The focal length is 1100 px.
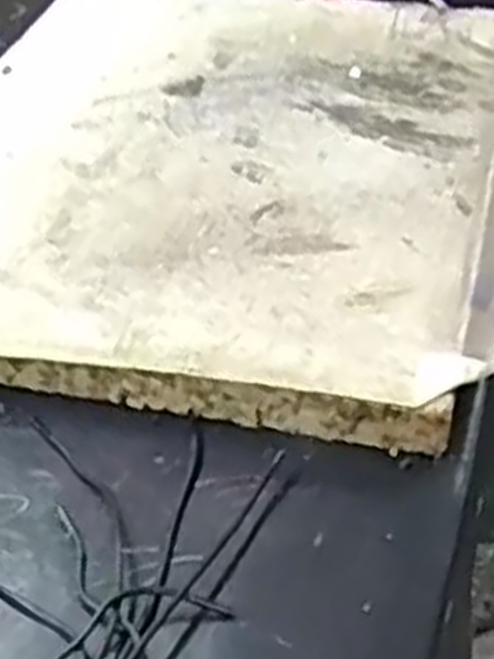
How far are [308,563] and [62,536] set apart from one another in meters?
0.094

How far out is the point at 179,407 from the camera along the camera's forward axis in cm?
46.2

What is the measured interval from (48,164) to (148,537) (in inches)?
9.63

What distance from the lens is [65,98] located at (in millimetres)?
641

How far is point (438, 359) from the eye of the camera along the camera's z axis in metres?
0.451

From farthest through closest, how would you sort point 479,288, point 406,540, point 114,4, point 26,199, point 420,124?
point 114,4 > point 420,124 > point 26,199 > point 479,288 > point 406,540

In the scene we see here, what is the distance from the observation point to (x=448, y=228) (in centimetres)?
52.9

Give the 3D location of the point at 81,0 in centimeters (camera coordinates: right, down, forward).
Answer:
(-10.8, -21.4, 74.5)

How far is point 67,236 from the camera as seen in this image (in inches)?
20.71

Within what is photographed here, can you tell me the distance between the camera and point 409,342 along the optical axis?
0.462m

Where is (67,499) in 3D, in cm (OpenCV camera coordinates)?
(-7.0, 6.7, 42.9)

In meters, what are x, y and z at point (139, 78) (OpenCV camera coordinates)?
(-0.063, -0.147, 0.666)

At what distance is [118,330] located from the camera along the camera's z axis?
46.9 centimetres

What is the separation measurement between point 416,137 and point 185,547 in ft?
0.967

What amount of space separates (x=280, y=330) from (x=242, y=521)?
9.5cm

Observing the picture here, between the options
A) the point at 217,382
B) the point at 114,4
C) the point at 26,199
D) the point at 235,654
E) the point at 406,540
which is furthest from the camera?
the point at 114,4

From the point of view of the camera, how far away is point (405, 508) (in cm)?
41.8

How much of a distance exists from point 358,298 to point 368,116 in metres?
0.171

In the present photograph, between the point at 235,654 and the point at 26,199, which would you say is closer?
the point at 235,654

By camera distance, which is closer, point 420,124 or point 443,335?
point 443,335

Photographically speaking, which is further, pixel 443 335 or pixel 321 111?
pixel 321 111

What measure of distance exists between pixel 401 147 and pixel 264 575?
0.288 meters

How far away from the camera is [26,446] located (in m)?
0.453
